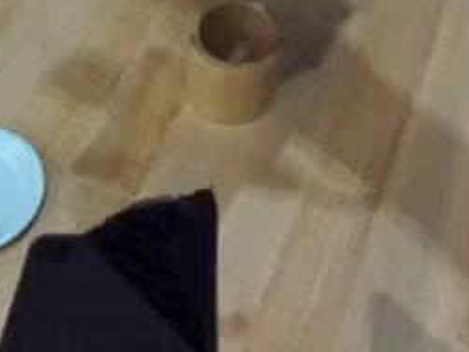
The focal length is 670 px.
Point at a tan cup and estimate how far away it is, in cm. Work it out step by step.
Position in the image: (230, 78)
Edge pixels: (224, 123), (242, 2)
Size in the image = sqrt((242 - 224)^2 + (123 - 2)^2) = 122 px
True size: about 7.3 cm
Distance = focal length * true size / size in the image = 670 * 7.3 / 122 = 40.1 cm
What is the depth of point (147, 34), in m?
0.452
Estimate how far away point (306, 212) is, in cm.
40.0
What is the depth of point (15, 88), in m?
0.428
